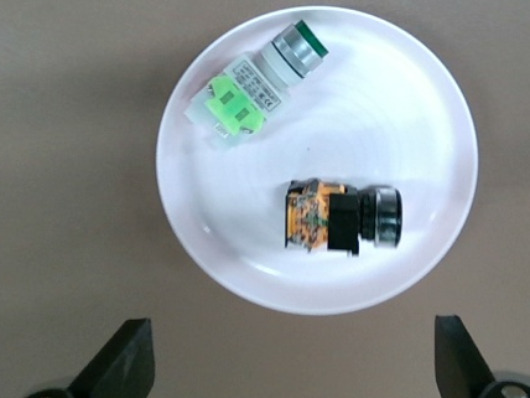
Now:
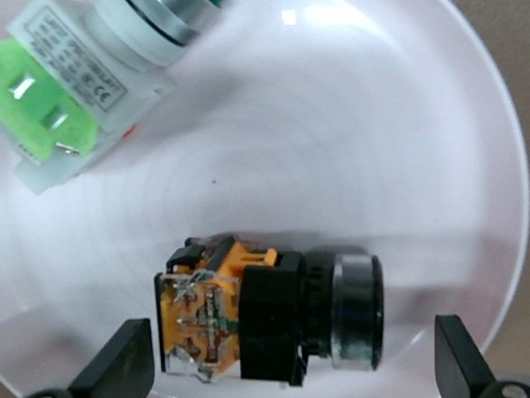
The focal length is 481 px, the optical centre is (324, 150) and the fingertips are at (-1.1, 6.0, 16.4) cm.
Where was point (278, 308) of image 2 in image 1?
[349, 213]
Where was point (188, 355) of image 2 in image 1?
[299, 238]
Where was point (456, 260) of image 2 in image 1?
[438, 194]
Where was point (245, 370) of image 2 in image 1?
[330, 245]
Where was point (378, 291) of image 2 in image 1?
[399, 208]
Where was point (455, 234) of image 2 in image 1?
[437, 180]
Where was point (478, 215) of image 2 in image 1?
[450, 171]
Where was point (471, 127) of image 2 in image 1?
[448, 123]
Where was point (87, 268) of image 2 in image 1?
[235, 193]
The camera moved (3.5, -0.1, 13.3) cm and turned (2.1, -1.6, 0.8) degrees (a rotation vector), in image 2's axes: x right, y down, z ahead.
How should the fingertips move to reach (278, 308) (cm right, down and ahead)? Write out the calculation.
In image 1: (349, 213)
Lens distortion: small
Without the rotation = (349, 213) rotated by (-2.1, 1.6, -0.8) degrees = (364, 231)
Disparity in x = 364 − 278 = 86 px
Pixels from centre = 364 − 324 = 40 px
Depth = (focal length × move right − pixels from centre × move ahead) / disparity = (481 × 3.5 − 40 × 13.3) / 86 = (1683.5 − 532) / 86 = 1151.5 / 86 = 13.4 cm
Right of the camera = (x − centre x) × depth / focal length = (278 − 324) × 13.4 / 481 = -1.3 cm
Down from the camera = (y − centre y) × depth / focal length = (308 − 150) × 13.4 / 481 = 4.4 cm
Offset = (right, down, depth) − fingertips = (-1.3, 4.4, 13.4) − (-1.1, 6.0, 16.4) = (-0.2, -1.6, -3.0) cm
If I closed now, would that point be between the fingertips? no
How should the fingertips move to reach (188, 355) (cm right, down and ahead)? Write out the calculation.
In image 1: (299, 238)
Lens distortion: small
Without the rotation = (299, 238) rotated by (-2.1, 1.6, -0.8) degrees = (314, 257)
Disparity in x = 314 − 188 = 126 px
Pixels from centre = 314 − 324 = -10 px
Depth = (focal length × move right − pixels from centre × move ahead) / disparity = (481 × 3.5 − (-10) × 13.3) / 126 = (1683.5 − (-133)) / 126 = 1816.5 / 126 = 14.4 cm
Right of the camera = (x − centre x) × depth / focal length = (188 − 324) × 14.4 / 481 = -4.1 cm
Down from the camera = (y − centre y) × depth / focal length = (355 − 150) × 14.4 / 481 = 6.1 cm
Offset = (right, down, depth) − fingertips = (-4.1, 6.1, 14.4) − (-1.1, 6.0, 16.4) = (-3.0, 0.1, -2.0) cm
If I closed now, would that point be between the fingertips? maybe
